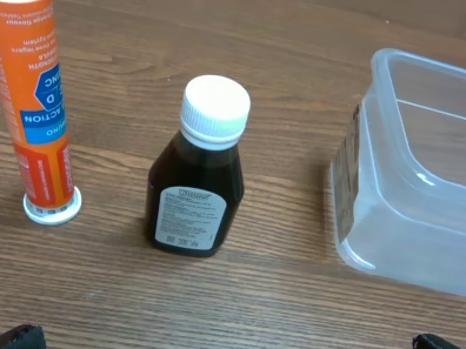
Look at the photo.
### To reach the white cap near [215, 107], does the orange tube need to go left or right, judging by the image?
right

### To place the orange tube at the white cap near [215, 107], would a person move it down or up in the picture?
down

